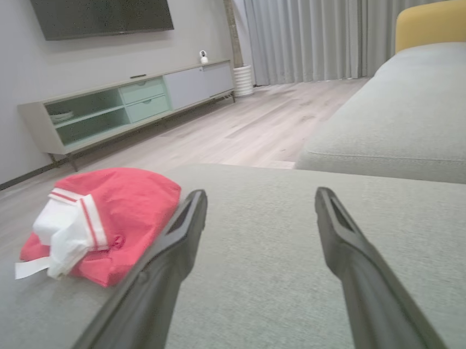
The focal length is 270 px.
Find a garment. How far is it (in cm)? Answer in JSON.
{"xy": [110, 208], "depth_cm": 31.4}
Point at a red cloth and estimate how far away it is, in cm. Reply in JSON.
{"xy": [134, 194], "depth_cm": 32.6}
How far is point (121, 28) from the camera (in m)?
2.250
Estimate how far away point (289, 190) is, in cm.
38.0
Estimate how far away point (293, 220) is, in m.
0.306
